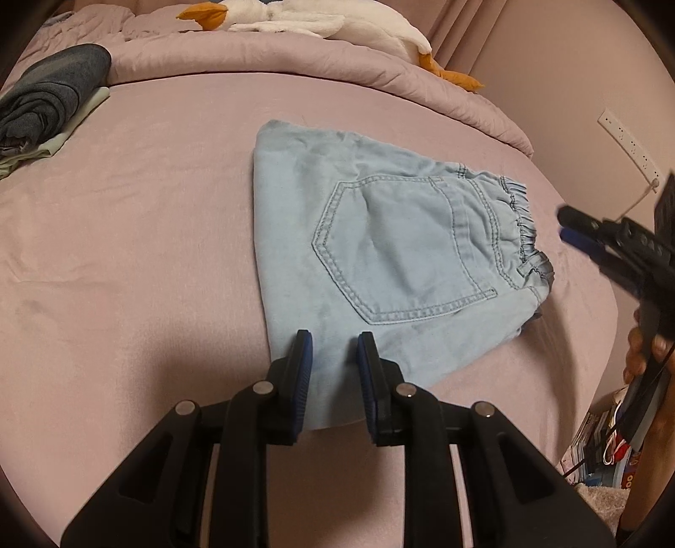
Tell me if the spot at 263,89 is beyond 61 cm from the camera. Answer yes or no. No.
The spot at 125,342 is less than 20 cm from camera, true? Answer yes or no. Yes.
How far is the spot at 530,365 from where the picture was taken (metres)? Approximately 0.176 m.
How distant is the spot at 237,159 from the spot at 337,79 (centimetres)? Approximately 36.2 cm.
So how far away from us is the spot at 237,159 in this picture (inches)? Approximately 7.8 in.
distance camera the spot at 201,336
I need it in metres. Approximately 0.116 m.
